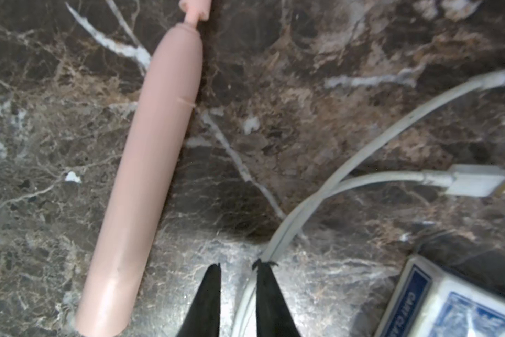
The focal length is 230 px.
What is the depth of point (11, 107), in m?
0.13
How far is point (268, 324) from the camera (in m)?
0.07
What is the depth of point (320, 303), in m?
0.12
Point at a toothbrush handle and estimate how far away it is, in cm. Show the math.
Position in the image: (171, 83)
Opposite edges: (117, 174), (168, 190)
Size in the image = sqrt((168 - 117)**2 + (190 - 174)**2) = 53 px
Physical size ~ 2.3 cm
Depth = focal length * physical size / size in the image = 230 * 2.3 / 53 = 10.0 cm
